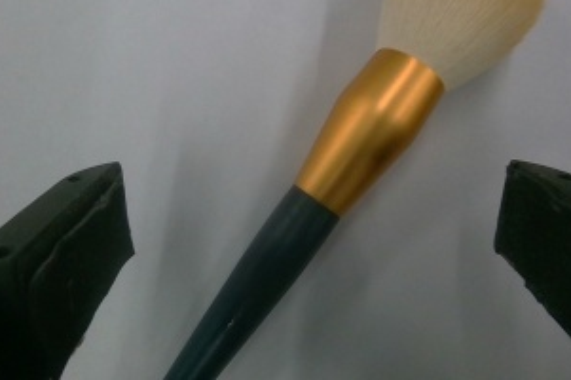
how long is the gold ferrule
5 cm

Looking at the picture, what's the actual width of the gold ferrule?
2 cm

